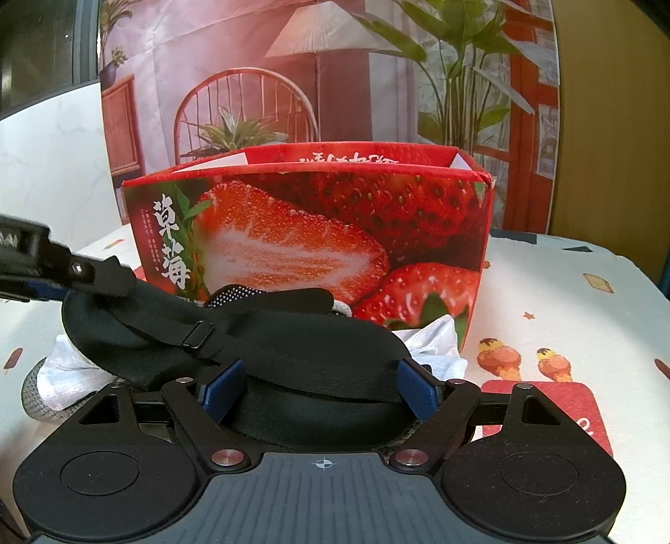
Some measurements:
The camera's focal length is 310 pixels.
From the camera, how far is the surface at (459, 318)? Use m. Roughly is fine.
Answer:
The depth is 0.20 m.
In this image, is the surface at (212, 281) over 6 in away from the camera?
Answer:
Yep.
